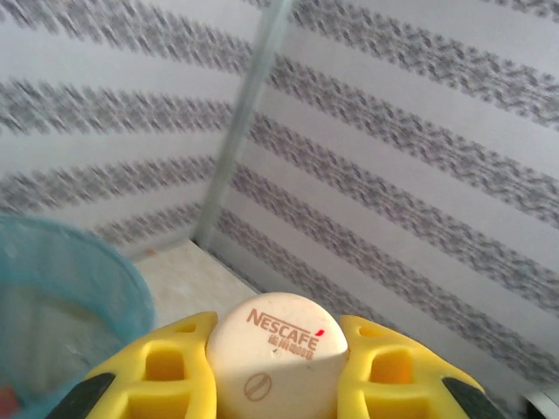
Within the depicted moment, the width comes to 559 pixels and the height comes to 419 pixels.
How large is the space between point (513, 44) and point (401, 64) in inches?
6.73

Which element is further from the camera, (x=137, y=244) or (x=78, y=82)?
(x=137, y=244)

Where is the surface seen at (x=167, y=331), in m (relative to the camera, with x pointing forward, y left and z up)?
(0.077, 0.024, -0.027)

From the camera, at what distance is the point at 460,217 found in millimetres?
637

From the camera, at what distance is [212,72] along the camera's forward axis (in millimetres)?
687

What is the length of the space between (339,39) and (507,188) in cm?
41.8

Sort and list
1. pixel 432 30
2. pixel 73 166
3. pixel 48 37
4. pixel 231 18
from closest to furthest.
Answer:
pixel 48 37 < pixel 73 166 < pixel 432 30 < pixel 231 18

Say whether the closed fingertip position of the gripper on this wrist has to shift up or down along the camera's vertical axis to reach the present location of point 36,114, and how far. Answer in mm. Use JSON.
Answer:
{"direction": "up", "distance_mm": 167}

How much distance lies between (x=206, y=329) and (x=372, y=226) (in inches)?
26.89

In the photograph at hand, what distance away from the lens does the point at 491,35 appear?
555 mm

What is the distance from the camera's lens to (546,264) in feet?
1.916

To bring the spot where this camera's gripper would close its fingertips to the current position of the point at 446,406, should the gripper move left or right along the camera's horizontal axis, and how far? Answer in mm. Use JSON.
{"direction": "right", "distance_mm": 27}

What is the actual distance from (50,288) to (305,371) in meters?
0.390

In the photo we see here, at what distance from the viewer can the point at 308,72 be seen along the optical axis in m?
0.722

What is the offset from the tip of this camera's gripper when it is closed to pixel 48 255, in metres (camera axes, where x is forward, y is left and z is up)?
(0.268, 0.240, -0.011)

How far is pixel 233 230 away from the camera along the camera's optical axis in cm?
91.8

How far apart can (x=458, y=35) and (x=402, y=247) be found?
15.61 inches

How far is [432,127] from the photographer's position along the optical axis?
0.627m

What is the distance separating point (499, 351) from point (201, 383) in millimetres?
774

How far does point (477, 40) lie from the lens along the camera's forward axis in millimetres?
566

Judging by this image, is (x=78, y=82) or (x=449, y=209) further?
(x=449, y=209)

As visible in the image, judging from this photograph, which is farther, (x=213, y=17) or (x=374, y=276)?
(x=374, y=276)

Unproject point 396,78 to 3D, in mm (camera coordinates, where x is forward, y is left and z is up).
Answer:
(640, -230, 252)

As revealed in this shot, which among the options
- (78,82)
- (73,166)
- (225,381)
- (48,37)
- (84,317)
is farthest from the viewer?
(73,166)

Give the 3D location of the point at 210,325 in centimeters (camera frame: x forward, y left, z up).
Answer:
(8.1, 1.5, -2.7)

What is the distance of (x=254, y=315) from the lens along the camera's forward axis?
2.99 inches

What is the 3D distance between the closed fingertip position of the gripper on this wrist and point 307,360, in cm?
2.5
